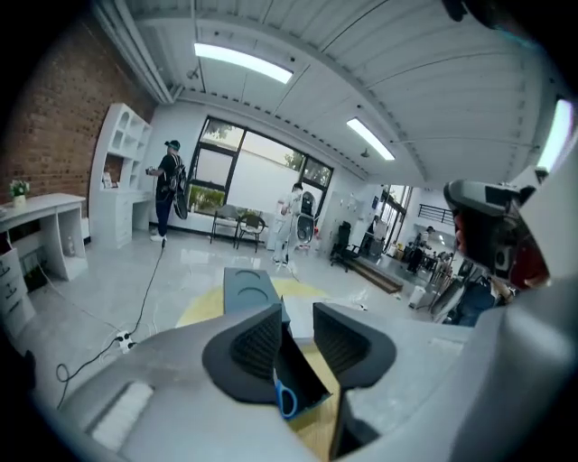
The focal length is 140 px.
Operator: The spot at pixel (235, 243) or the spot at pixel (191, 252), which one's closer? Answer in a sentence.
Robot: When the spot at pixel (191, 252) and the spot at pixel (235, 243) are compared by distance to the camera, the closer is the spot at pixel (191, 252).
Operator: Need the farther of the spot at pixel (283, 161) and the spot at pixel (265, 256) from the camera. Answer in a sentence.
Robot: Of the spot at pixel (283, 161) and the spot at pixel (265, 256), the camera is farther from the spot at pixel (283, 161).
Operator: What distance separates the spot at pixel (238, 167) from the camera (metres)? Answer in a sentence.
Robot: The distance between the lens and the spot at pixel (238, 167) is 2.8 meters.
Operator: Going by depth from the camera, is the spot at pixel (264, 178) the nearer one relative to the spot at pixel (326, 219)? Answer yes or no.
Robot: yes
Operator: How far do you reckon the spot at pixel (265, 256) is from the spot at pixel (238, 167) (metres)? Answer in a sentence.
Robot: Taking depth into account, the spot at pixel (265, 256) and the spot at pixel (238, 167) are 2.1 meters apart.
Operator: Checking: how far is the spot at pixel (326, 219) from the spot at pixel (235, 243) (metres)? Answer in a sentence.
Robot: The direct distance between the spot at pixel (326, 219) and the spot at pixel (235, 243) works out to 2.4 meters.
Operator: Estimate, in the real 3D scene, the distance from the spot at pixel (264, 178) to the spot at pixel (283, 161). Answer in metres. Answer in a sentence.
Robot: The spot at pixel (283, 161) lies at a distance from the spot at pixel (264, 178) of about 0.7 meters.
